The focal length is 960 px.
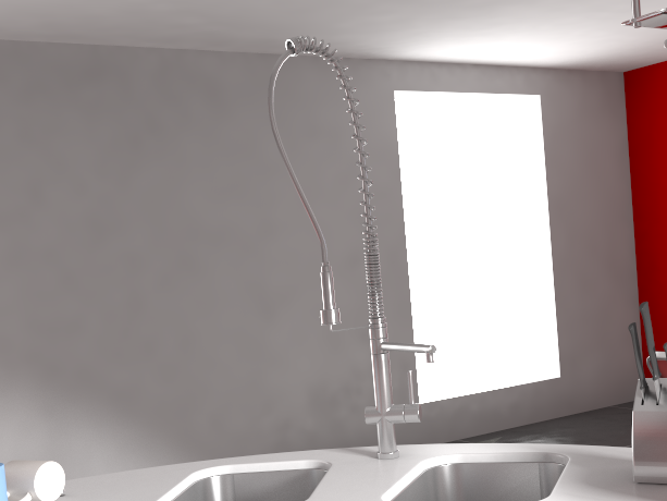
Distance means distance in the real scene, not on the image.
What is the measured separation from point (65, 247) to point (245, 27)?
1532mm

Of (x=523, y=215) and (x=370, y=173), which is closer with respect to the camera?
(x=370, y=173)

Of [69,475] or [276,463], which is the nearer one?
[276,463]

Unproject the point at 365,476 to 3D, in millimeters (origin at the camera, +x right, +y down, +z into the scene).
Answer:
(64, 463, 1955)

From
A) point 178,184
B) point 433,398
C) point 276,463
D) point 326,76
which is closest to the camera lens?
point 276,463

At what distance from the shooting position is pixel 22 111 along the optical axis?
5272 millimetres

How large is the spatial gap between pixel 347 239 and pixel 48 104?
197 centimetres

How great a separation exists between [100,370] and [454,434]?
8.20 ft

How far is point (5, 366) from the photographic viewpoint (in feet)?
16.9

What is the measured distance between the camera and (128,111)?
556cm

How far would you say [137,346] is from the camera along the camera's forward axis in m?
5.51

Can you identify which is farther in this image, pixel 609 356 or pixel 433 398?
pixel 609 356

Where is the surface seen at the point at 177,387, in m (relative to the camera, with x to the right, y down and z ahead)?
(-0.90, 0.79, 5.61)

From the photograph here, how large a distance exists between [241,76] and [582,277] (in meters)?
3.06

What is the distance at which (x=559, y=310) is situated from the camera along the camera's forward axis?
713cm

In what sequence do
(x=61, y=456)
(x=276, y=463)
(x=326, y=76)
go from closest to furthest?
(x=276, y=463)
(x=61, y=456)
(x=326, y=76)

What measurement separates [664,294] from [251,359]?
341cm

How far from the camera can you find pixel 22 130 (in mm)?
5268

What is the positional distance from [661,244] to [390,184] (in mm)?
2375

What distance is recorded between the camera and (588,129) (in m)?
7.35

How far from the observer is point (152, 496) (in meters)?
1.97

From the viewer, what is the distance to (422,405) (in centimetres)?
646

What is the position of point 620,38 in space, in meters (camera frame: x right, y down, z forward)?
(1.88, -1.38, 6.28)
